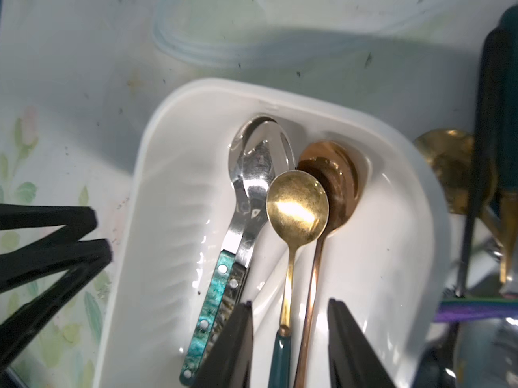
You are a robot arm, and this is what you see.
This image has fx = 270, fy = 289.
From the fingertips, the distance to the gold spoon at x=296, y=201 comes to 60 mm.
